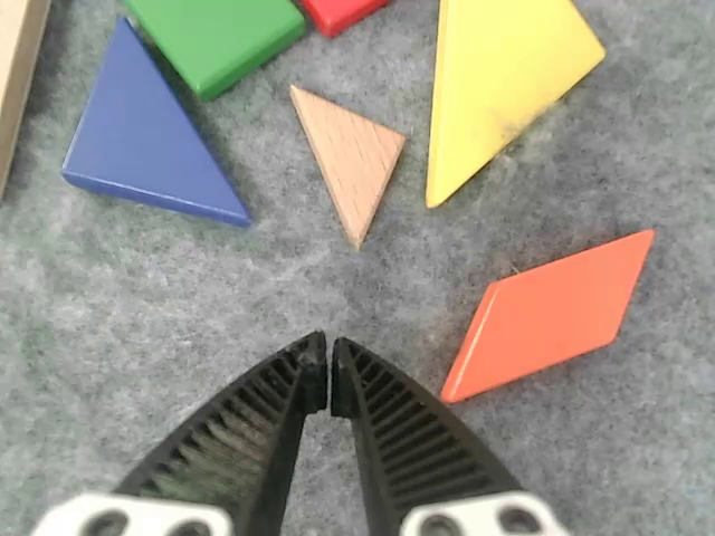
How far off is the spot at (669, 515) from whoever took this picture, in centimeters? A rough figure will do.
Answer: Close to 14 centimeters.
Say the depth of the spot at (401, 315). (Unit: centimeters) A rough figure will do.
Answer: It's 14 centimeters away.
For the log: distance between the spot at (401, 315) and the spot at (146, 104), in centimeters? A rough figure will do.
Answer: About 8 centimeters.
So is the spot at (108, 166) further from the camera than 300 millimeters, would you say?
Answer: Nope.
